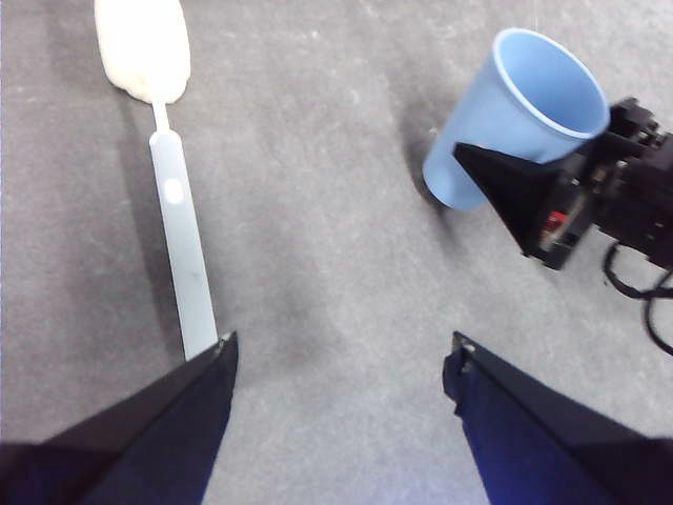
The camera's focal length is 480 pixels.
Please report the distance between the lens and point [531, 380]. In millimeters, please.
88 mm or so.
Depth check: which is nearer the camera, point [427, 386] or point [546, 40]?
Point [427, 386], it seems.
What distance separates point [5, 246] from the camera? In millimeters, please.
Approximately 264 mm.
Which is closer to where the photo was taken from, point [492, 285] or point [114, 201]?
point [114, 201]
Determine whether point [481, 476] is positioned at a distance of less than 40 mm from the camera. True or false?
False
